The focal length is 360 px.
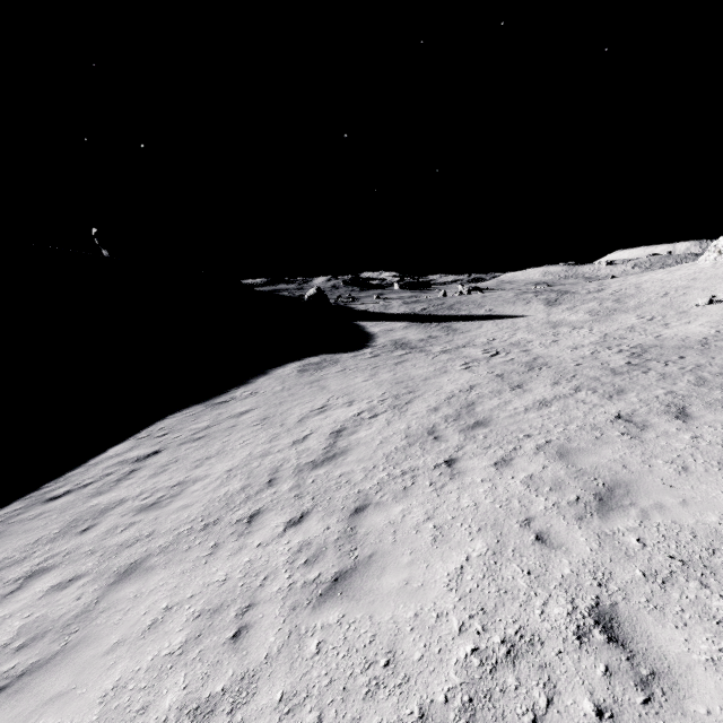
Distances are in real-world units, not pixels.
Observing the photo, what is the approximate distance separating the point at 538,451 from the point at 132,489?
33.3ft

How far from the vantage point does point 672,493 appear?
538cm

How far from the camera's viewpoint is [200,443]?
12.1m

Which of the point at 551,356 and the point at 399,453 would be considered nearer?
the point at 399,453

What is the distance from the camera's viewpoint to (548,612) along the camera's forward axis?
3.90 m

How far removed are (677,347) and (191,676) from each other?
18.0 metres

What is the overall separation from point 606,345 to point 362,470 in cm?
1491

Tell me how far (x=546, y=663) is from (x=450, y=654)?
0.90 metres

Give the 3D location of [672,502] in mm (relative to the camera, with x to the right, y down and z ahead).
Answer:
(4463, 2017, 5184)

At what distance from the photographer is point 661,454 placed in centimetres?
643

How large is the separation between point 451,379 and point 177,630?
11982 mm

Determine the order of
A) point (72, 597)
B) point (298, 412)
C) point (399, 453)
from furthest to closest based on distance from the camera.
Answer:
point (298, 412) → point (399, 453) → point (72, 597)

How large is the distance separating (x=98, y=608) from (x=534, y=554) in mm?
6525

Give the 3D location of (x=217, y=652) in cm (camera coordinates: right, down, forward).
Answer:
(-175, 353, 439)

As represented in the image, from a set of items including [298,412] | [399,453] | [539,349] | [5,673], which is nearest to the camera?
[5,673]

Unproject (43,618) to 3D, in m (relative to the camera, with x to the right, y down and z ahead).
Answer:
(-4.95, 4.00, 5.63)

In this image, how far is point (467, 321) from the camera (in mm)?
36156

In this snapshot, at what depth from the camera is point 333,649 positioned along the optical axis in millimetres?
4090

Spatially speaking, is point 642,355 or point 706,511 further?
point 642,355

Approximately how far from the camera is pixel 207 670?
4180 millimetres

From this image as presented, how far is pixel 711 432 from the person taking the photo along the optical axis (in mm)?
6859

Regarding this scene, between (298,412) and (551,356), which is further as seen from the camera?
(551,356)

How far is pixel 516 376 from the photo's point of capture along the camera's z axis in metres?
13.5
